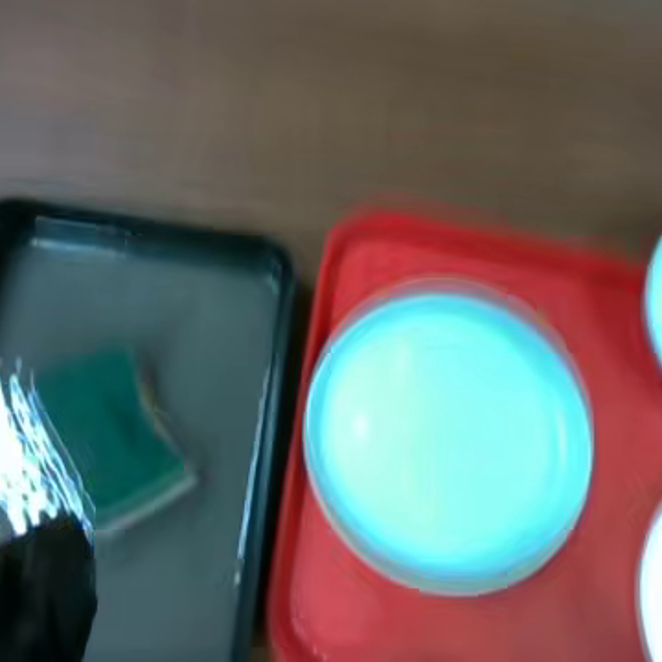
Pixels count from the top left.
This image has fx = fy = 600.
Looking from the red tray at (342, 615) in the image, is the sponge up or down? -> up
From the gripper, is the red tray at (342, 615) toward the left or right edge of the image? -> left
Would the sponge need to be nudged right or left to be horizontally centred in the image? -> right
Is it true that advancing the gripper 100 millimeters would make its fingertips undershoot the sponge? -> yes
